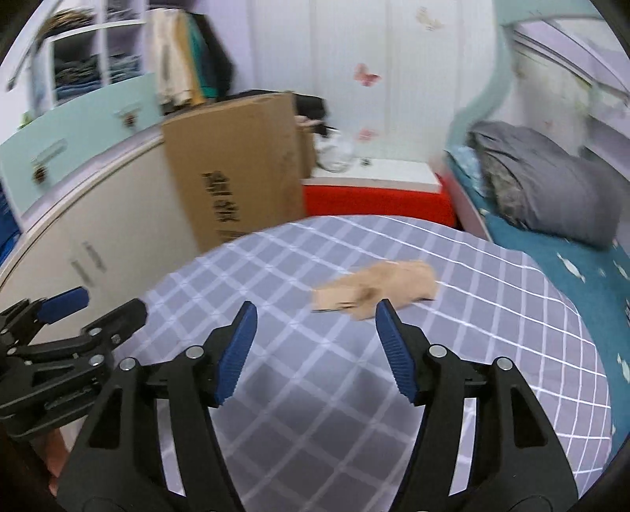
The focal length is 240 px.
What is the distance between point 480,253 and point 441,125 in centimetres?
120.6

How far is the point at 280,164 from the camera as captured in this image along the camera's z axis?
798 millimetres

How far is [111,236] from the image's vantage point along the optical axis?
58.1 centimetres

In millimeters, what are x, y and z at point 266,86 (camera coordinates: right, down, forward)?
(-282, -884, 1156)

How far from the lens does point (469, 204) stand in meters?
0.92

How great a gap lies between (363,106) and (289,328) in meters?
1.29

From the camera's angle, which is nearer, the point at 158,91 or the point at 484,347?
the point at 484,347

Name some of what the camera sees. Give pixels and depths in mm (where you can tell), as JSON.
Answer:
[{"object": "red chest", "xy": [374, 201], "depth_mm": 1127}, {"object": "crumpled brown paper", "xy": [378, 294]}]

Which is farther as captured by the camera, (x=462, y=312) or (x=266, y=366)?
(x=462, y=312)

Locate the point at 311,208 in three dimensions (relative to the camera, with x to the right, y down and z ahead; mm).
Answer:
(-24, -173, 1229)

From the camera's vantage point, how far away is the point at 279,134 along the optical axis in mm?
759

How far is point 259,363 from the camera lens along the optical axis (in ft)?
0.56

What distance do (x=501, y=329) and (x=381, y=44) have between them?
1.33 metres

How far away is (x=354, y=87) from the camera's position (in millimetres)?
1097

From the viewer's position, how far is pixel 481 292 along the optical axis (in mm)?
202

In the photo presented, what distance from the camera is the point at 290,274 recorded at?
0.24 m

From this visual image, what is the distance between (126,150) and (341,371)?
3.282ft
